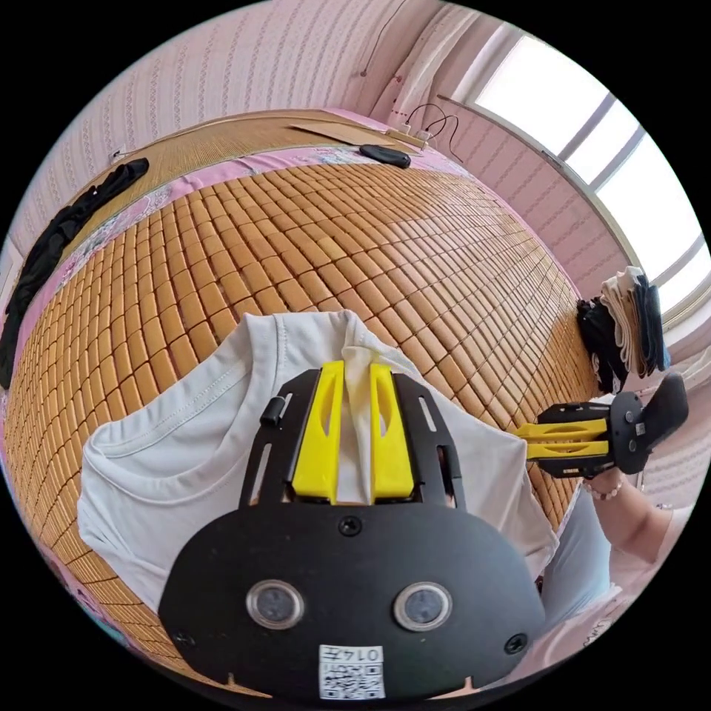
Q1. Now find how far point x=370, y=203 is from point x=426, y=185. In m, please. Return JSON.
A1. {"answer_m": 0.231}

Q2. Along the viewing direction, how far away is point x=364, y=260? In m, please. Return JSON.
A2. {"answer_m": 0.217}

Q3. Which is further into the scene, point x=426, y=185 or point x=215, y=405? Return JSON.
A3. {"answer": "point x=426, y=185"}

